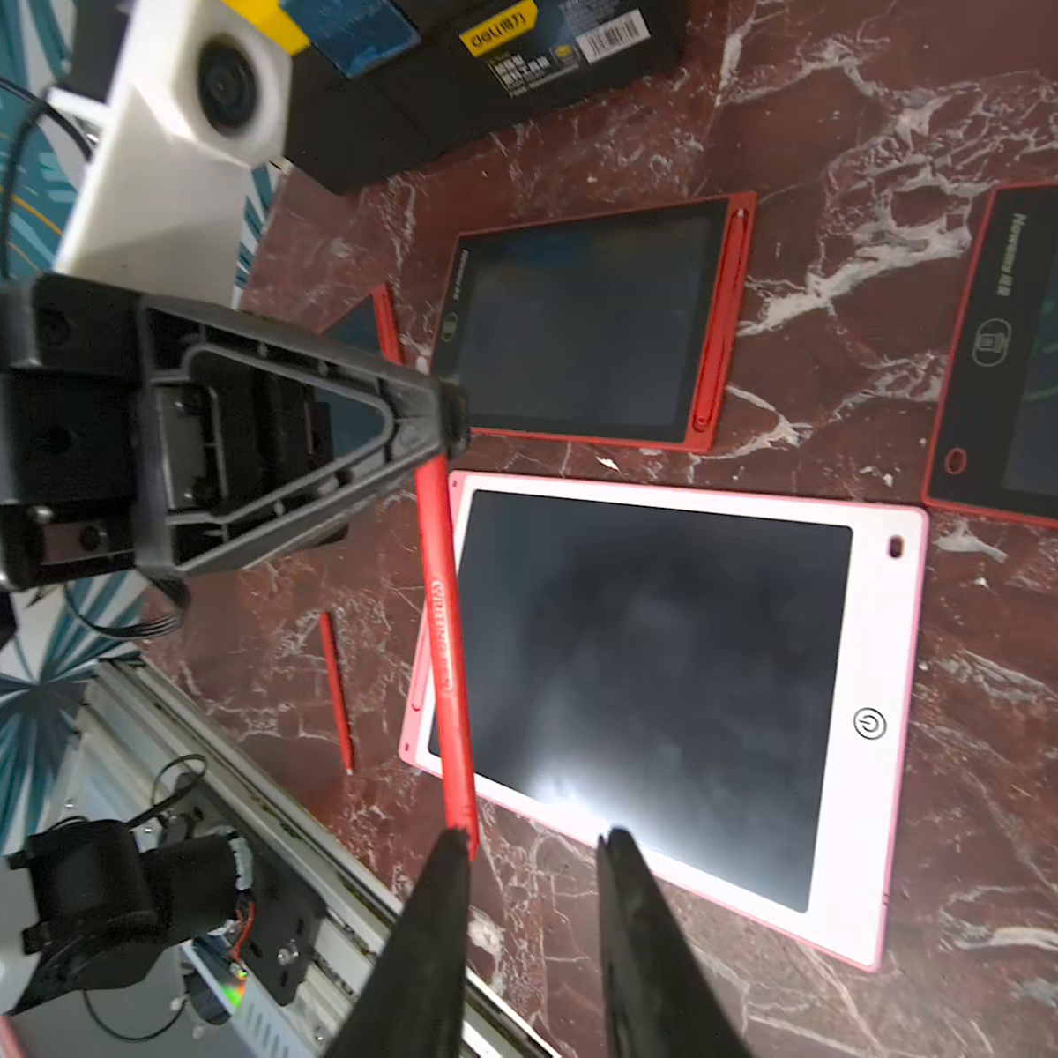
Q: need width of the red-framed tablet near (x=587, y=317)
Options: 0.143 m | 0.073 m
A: 0.143 m
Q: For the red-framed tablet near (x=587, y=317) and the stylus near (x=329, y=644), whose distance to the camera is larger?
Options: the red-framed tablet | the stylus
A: the stylus
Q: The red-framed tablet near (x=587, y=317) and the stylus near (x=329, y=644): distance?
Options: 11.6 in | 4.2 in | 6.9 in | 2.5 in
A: 11.6 in
